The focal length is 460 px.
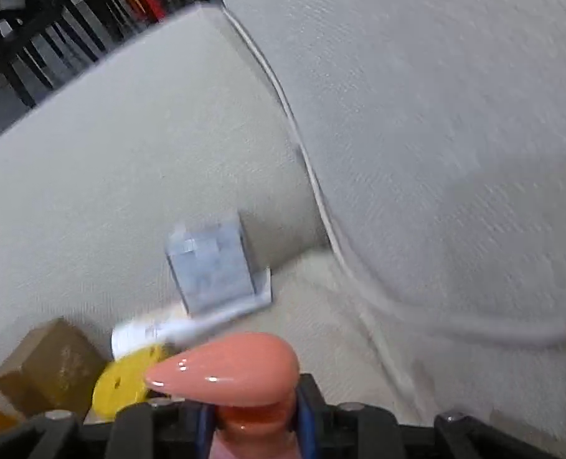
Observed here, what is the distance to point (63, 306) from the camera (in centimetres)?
31.4

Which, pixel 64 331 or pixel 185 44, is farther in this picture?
pixel 185 44

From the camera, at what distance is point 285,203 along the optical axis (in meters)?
0.31

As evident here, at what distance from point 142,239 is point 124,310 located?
0.05 metres

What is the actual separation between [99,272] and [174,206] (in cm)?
7.2

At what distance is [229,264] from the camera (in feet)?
0.88

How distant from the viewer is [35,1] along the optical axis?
5.147 feet

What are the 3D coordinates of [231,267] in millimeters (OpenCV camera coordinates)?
(-30, 22, 268)

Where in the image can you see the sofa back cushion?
(514, 73)

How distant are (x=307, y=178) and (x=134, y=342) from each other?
154 mm

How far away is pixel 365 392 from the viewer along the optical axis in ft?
0.73

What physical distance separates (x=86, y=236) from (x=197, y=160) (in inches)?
3.89

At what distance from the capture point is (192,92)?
343 mm

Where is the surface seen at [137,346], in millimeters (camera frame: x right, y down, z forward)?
(-92, 73, 279)

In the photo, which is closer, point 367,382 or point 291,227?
point 367,382

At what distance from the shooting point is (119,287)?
1.020 feet

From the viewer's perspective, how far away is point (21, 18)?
5.300ft

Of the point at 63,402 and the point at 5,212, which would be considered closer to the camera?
the point at 63,402
